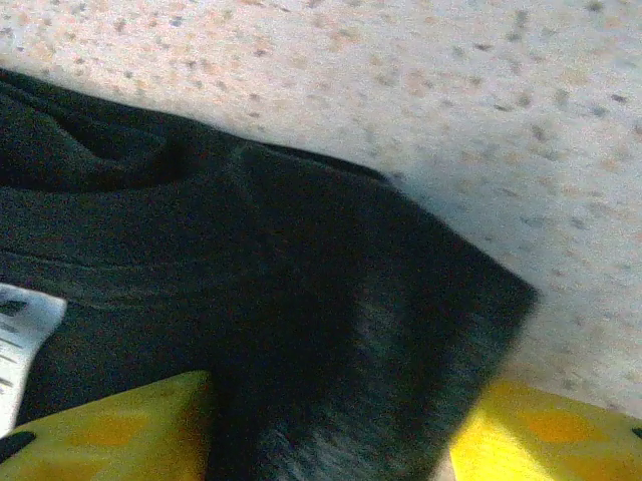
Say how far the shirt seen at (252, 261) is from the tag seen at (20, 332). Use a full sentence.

The distance of the shirt seen at (252, 261) from the tag seen at (20, 332) is about 2.9 inches.

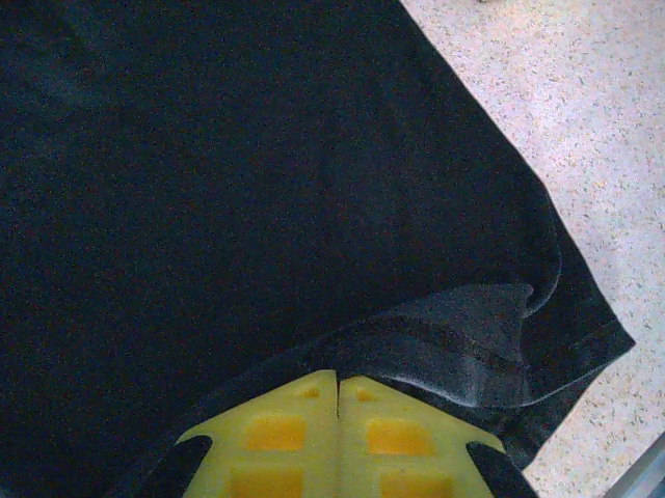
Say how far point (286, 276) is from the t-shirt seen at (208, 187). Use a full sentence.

The distance of point (286, 276) from the t-shirt seen at (208, 187) is about 3.0 inches.

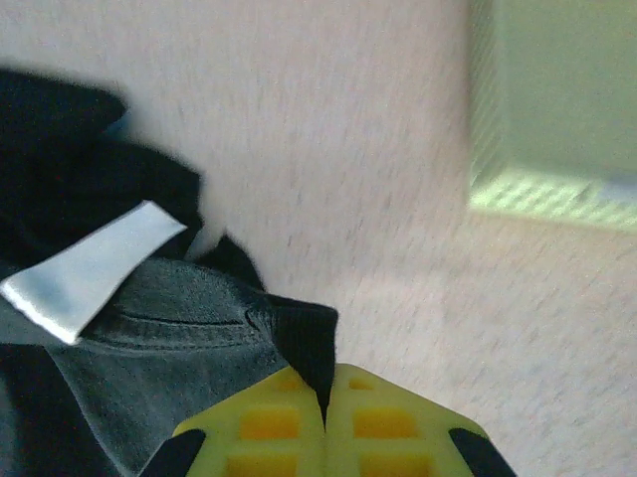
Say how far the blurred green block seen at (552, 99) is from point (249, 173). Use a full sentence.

The distance of the blurred green block seen at (552, 99) from point (249, 173) is about 11.5 inches.

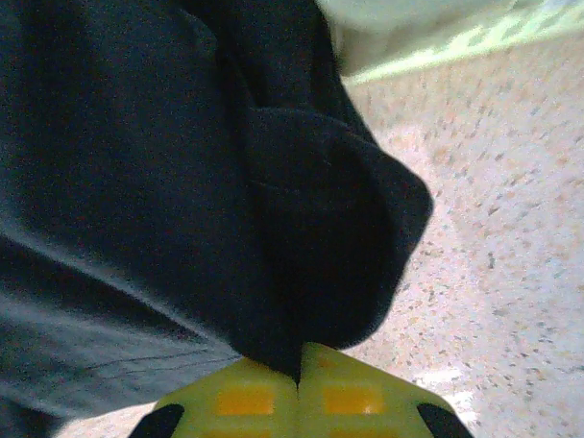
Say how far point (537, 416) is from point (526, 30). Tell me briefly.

The distance of point (537, 416) from point (526, 30) is about 6.9 inches.

